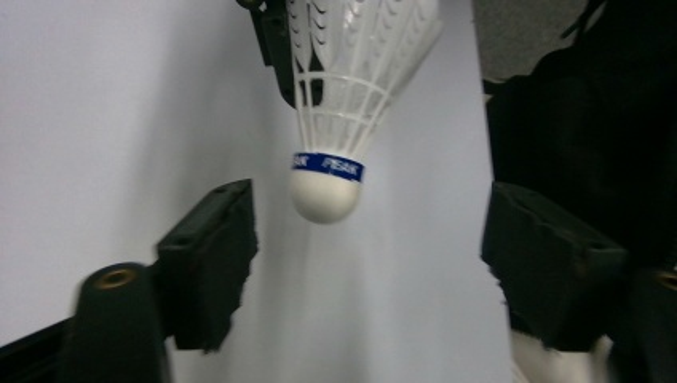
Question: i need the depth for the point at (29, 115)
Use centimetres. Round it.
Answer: 25

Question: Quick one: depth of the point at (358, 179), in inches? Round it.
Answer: 5

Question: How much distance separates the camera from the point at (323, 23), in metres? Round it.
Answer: 0.12

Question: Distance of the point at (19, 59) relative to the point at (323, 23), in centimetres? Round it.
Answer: 28

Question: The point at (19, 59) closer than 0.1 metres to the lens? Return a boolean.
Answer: False

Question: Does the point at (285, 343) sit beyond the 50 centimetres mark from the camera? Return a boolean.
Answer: False

